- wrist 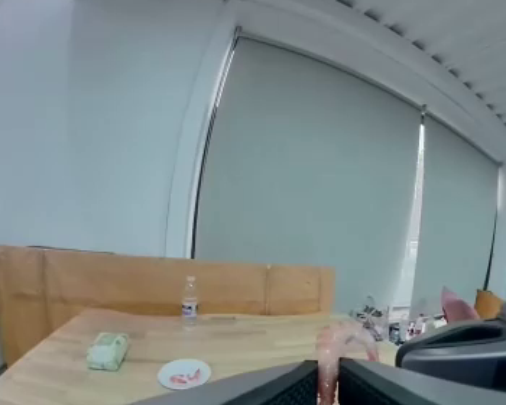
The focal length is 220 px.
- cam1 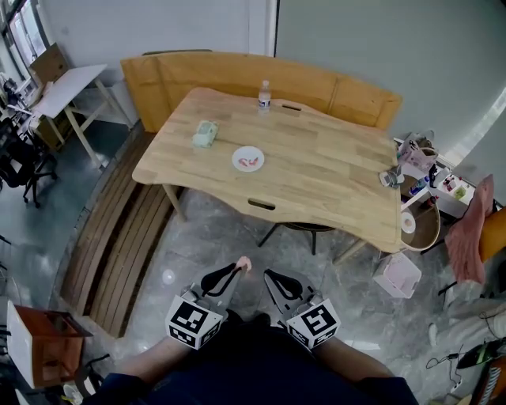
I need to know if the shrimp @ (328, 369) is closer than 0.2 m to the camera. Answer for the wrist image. yes
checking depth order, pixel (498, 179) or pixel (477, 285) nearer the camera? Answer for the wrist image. pixel (477, 285)
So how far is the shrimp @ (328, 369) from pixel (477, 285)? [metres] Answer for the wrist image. 3.38 m
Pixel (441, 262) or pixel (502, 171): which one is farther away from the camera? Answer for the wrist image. pixel (502, 171)
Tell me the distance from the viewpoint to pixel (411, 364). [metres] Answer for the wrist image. 0.08 m
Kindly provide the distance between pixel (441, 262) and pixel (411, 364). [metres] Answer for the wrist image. 2.43 m
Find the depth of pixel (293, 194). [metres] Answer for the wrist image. 1.50 m
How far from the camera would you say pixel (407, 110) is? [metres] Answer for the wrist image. 1.74 m
